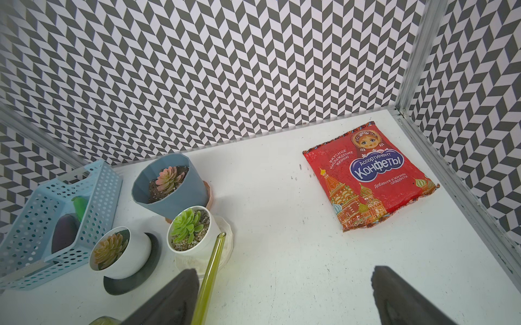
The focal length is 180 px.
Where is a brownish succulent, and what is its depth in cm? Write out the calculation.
Location: (108, 250)
Edge pixels: (102, 241), (117, 259)
Size in the image = √((117 - 102)² + (259 - 241)²) = 23 px
Real size ≈ 5.0 cm
Distance from the camera = focal length × real size / size in the image = 180 × 5.0 / 23 = 39.1 cm
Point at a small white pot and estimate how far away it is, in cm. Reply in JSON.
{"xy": [126, 257], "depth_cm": 39.4}
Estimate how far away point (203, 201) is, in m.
0.482
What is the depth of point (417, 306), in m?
0.064
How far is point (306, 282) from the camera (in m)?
0.352
